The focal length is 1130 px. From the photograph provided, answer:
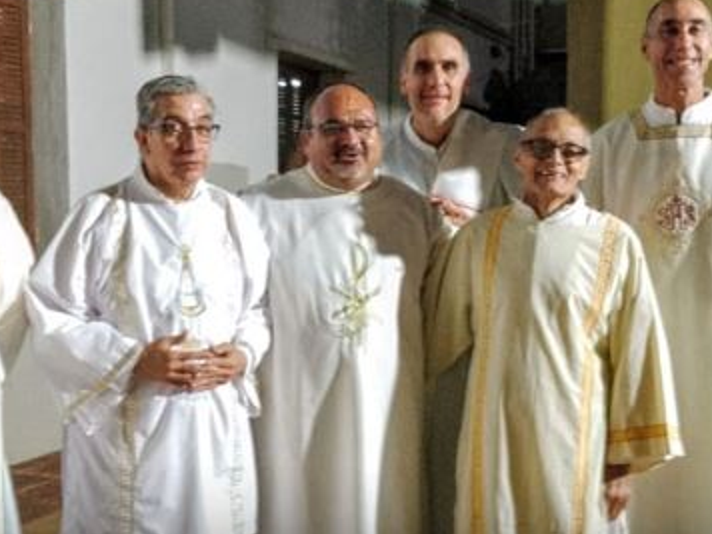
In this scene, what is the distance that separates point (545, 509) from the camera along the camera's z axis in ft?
10.1

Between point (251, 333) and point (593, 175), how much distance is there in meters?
1.27

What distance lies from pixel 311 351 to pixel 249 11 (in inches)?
233

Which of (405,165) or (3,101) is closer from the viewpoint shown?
(405,165)

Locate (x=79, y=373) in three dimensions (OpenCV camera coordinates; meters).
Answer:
(-0.73, 0.28, 2.94)

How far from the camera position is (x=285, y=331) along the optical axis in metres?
3.34

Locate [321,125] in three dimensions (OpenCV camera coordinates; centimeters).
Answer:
(-10, -41, 329)

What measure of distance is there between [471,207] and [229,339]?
993 millimetres

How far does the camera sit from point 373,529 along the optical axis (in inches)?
129

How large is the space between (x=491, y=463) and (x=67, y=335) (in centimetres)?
120

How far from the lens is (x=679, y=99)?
351 centimetres

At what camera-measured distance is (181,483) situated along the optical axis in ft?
9.86

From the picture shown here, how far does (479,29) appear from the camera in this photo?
14242 mm

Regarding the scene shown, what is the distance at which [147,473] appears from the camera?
3.00 metres

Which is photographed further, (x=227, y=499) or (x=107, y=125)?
(x=107, y=125)

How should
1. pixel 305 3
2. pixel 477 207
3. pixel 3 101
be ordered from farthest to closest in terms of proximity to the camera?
pixel 305 3 > pixel 3 101 > pixel 477 207

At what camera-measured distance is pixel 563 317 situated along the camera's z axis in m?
3.08

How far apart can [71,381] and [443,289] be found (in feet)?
3.62

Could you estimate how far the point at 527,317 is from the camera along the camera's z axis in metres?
3.10

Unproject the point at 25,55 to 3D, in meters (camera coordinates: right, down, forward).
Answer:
(-1.88, -1.21, 6.39)

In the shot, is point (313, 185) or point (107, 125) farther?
point (107, 125)

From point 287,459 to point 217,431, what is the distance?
0.34m

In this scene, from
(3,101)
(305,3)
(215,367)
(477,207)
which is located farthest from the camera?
(305,3)
